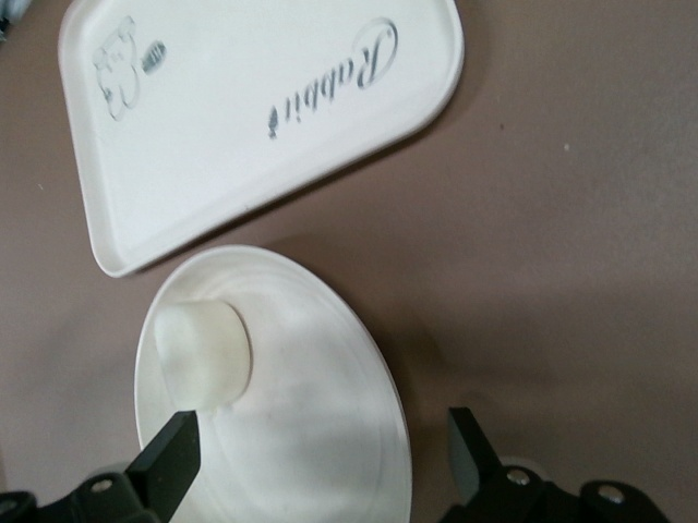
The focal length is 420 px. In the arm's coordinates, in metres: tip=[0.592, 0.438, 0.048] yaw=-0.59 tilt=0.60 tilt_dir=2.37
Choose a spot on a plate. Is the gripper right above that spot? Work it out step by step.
Plate: pixel (315, 372)
Spot straight below the gripper: (374, 389)
Error right in the picture ≈ -0.037 m
Error up in the picture ≈ 0.003 m
Picture right, in the arm's axes = (cos(yaw), sin(yaw)) = (cos(-0.59), sin(-0.59)) = (0.831, -0.556)
Picture up, in the arm's axes = (-sin(yaw), cos(yaw)) = (0.556, 0.831)
Move = error right · picture right + error up · picture up = -0.037 · (0.831, -0.556) + 0.003 · (0.556, 0.831) = (-0.029, 0.023) m
Goal = tip + move = (0.592, 0.438) + (-0.029, 0.023) = (0.563, 0.461) m
Distance to move = √((-0.029)² + 0.023²) = 0.037 m
Lined up (within 0.02 m)? 0.037 ≥ 0.02, so no
